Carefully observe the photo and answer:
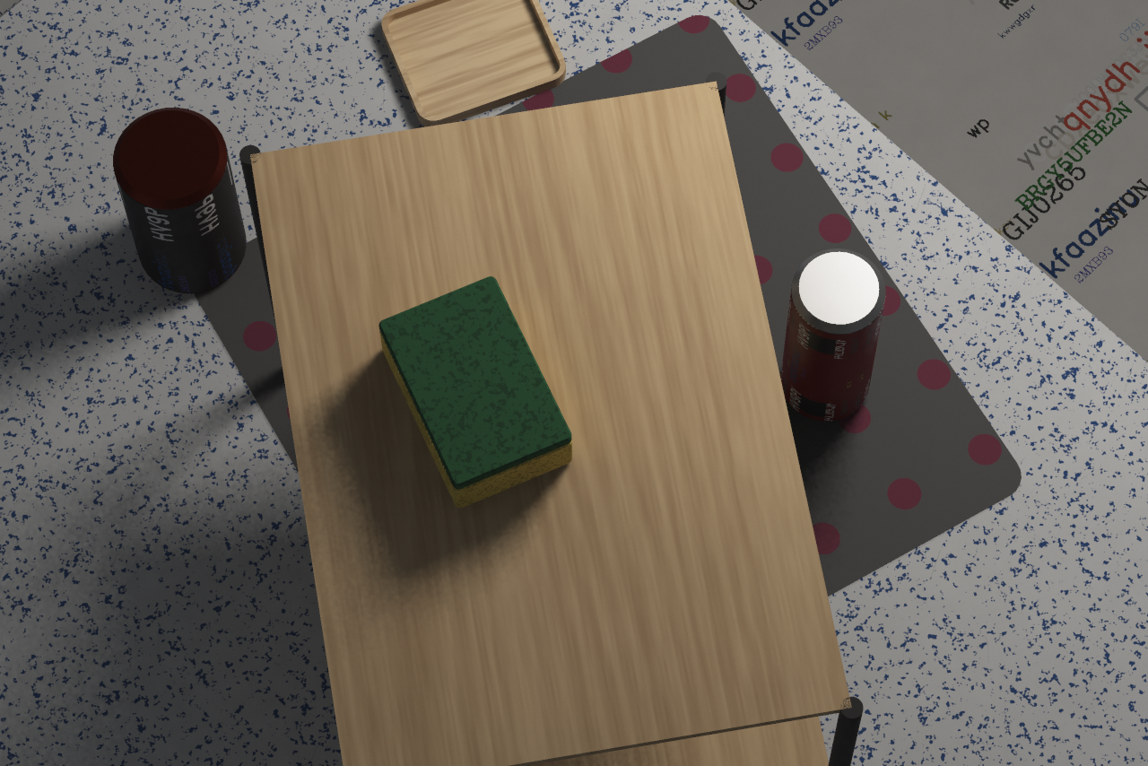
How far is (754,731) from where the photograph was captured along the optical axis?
1.777 metres

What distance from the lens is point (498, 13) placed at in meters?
2.111

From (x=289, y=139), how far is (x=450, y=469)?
0.481 metres

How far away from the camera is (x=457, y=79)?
2.092 meters

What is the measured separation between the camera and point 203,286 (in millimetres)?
2027

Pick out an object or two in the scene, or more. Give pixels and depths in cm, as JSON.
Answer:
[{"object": "sponge", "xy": [475, 392], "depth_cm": 167.1}]

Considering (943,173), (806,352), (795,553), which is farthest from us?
(943,173)

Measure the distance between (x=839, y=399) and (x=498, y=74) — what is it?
0.312 m

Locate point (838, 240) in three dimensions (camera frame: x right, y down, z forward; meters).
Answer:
(0.161, -0.086, 2.049)

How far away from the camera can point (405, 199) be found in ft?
5.744

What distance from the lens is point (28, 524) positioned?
1980 millimetres

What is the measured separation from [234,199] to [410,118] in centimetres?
15.3

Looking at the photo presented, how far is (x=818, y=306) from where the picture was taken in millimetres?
1884

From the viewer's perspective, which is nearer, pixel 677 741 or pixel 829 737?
pixel 677 741

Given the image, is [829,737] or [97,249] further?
[97,249]

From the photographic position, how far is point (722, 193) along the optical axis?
175.1 cm

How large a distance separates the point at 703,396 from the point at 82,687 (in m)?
0.453

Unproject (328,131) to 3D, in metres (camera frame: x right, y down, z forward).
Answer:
(-0.152, -0.156, 2.082)
